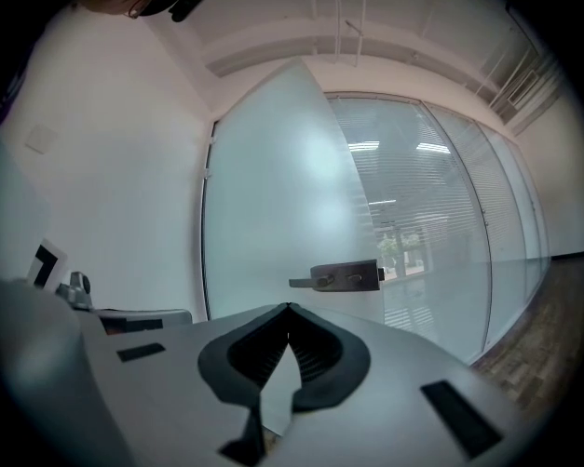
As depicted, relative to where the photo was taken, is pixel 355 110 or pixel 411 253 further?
pixel 355 110

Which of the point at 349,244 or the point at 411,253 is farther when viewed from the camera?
the point at 411,253

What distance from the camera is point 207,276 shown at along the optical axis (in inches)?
28.20

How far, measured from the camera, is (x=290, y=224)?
0.449 metres

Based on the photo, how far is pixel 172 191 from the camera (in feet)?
2.069

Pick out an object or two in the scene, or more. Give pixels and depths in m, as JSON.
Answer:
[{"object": "door", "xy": [272, 199], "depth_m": 0.505}]

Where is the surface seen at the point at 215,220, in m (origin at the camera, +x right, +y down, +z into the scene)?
(-0.424, -0.070, 0.722)

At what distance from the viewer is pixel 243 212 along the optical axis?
597 mm

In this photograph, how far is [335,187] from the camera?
0.375m

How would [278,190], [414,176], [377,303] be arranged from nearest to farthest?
[377,303] → [278,190] → [414,176]

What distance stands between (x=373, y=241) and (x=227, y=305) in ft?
2.254

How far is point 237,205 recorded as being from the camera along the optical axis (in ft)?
2.072

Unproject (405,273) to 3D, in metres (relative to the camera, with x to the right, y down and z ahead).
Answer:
(0.586, 0.208, 0.598)

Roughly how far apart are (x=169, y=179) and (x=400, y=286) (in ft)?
4.475

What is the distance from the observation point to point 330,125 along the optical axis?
39.4 centimetres

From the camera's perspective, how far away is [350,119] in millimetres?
790

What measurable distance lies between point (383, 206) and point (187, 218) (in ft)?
3.681

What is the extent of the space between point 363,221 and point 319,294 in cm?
23.5
